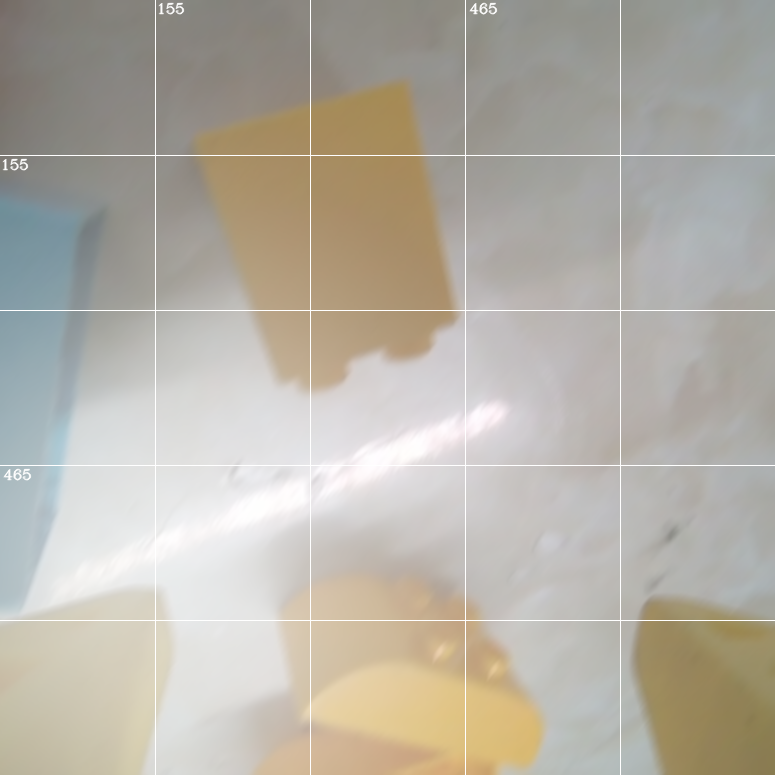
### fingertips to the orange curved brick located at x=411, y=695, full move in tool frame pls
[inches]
Looks like 0.1 in to the right, 1.6 in down and 0.8 in forward.

